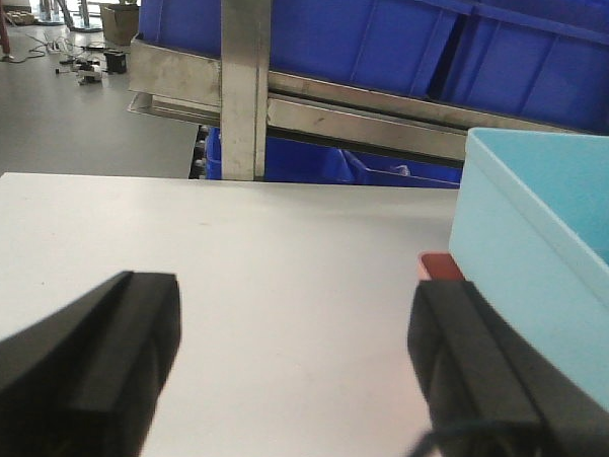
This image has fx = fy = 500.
Prompt: Estimate depth: the spot at [238, 198].
Response: 65.6 centimeters

Prompt: In terms of distance from the camera, does the spot at [234, 164] exceed the spot at [53, 302]? (Y/N)
Response: Y

Prompt: Estimate the extra distance from the camera to the spot at [355, 88] compared with the spot at [396, 372].
Response: 28.3 centimeters

Prompt: camera to the spot at [514, 368] distance pls
Response: 8.4 centimeters

